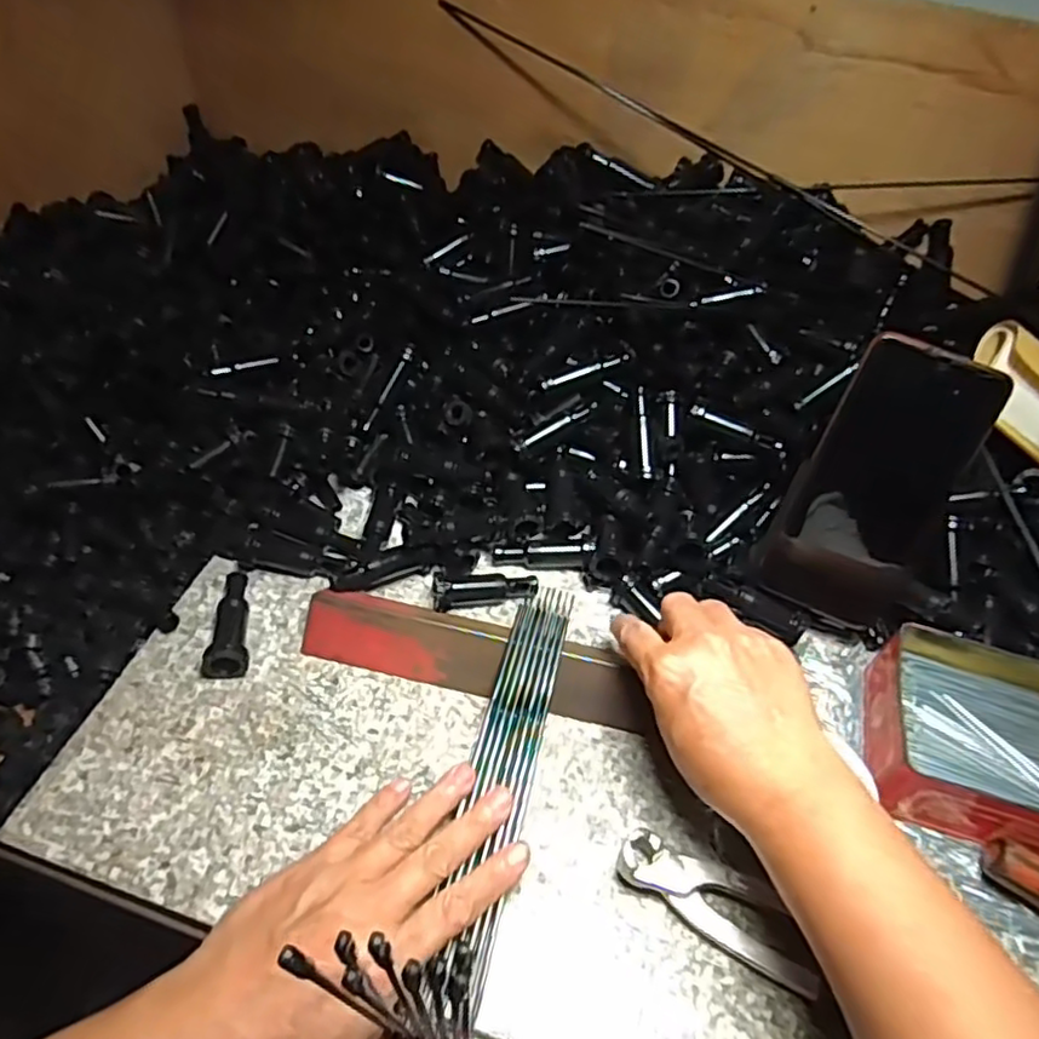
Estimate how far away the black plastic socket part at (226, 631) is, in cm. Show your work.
Edges: (231, 571), (231, 679)
True span: about 6.3 cm
Apparent span = 679 - 571 = 108 px
Focal length: about 750 px
Distance = focal length * true span / apparent span = 750 * 6.3 / 108 = 43.8 cm
